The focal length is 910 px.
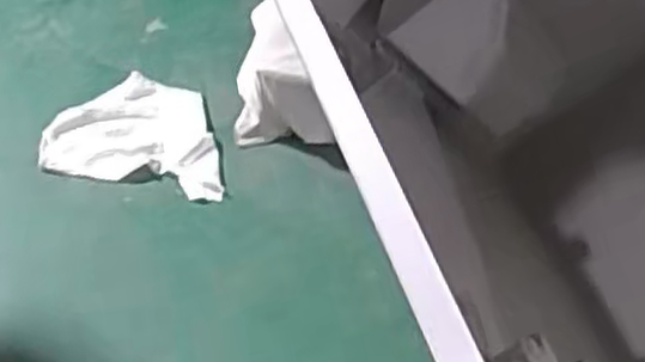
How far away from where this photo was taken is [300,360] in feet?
4.05

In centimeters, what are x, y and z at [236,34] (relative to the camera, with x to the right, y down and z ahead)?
(-16.1, -27.5, 168.7)

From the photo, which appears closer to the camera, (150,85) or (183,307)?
(183,307)

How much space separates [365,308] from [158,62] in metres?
0.65

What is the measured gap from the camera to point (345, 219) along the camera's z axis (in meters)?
1.35

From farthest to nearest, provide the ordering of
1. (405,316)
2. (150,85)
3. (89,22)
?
(89,22) > (150,85) > (405,316)

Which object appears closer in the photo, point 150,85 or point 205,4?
point 150,85

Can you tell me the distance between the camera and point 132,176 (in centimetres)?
142.4

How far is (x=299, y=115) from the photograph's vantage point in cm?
142.2

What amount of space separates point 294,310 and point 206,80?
55.8 centimetres

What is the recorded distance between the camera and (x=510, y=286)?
1.954 feet

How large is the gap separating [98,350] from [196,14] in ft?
2.36

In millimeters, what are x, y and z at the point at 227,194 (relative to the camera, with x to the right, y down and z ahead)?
(-147, 20, 1404)

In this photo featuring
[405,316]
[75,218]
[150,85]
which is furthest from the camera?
[150,85]

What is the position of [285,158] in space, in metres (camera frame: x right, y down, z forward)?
(-0.059, -0.036, 1.438)

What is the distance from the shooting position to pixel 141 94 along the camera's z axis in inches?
59.41

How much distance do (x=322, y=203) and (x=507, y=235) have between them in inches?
30.30

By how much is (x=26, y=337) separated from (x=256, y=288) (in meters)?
0.33

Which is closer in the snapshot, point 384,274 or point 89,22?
point 384,274

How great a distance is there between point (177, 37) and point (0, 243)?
1.766 feet

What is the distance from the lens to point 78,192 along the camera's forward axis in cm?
140.3

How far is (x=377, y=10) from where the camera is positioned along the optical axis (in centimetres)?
54.1

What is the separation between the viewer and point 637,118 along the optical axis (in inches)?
28.74
